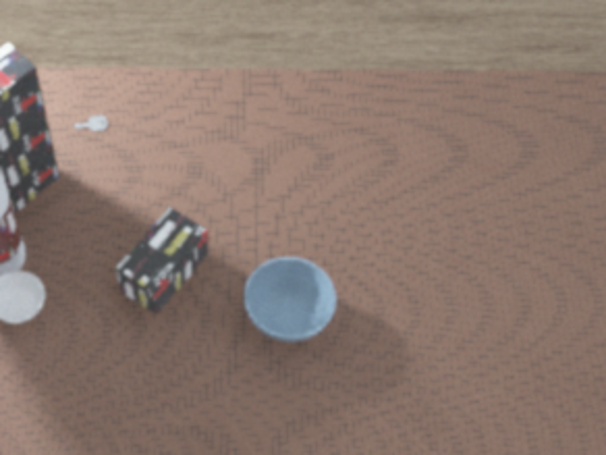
[request] Depth to the spot at pixel column 185, row 260, please. I need it in feet. Reply in plain English.
[reply] Close to 4.6 feet.
[request] Do you think the spot at pixel column 100, row 121 or the spot at pixel column 11, row 134 is closer to the camera? Reply in plain English.
[reply] It's the spot at pixel column 11, row 134.
[request] Please compute the straight-line distance between the bowl at column 15, row 296 and the spot at pixel column 11, row 134. I need it in feet. Reply in plain English.
[reply] Looks like 0.8 feet.
[request] Depth estimate for the bowl at column 15, row 296, please. I need it in feet. Reply in plain English.
[reply] The bowl at column 15, row 296 sits about 4.6 feet away.
[request] Would you say the spot at pixel column 44, row 140 lies more than 10 feet from where the camera is?
[reply] No
[request] I'd like to know the distance between the spot at pixel column 44, row 140 and the spot at pixel column 185, row 260. I need it in feet. Reply in plain English.
[reply] Roughly 0.9 feet.
